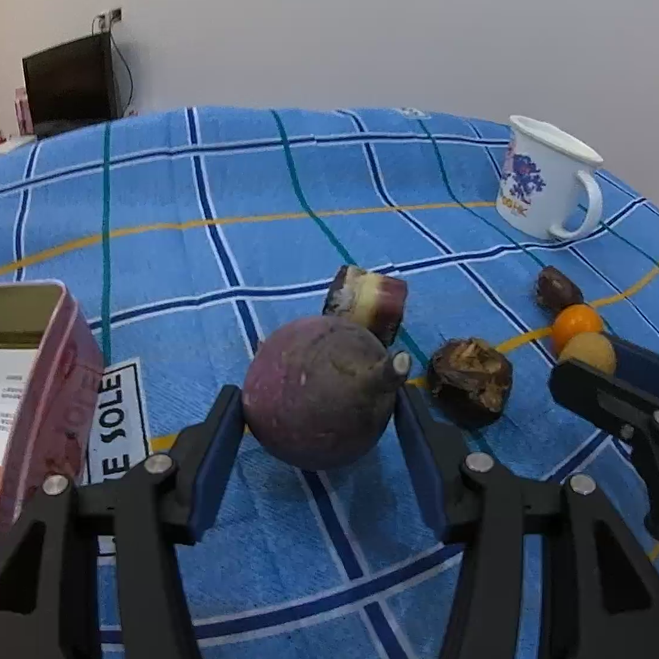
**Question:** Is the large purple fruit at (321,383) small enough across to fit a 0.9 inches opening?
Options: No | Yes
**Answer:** No

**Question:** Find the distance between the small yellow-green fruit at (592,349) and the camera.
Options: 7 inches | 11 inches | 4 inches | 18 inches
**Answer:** 4 inches

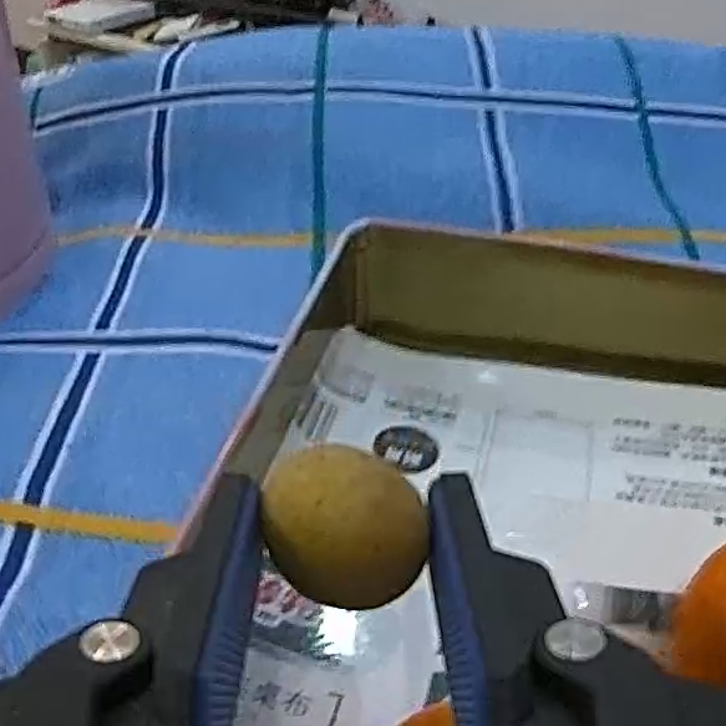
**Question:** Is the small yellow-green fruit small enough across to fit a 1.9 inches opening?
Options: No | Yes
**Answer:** Yes

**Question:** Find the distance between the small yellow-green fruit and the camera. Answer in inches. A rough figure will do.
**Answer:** 4 inches

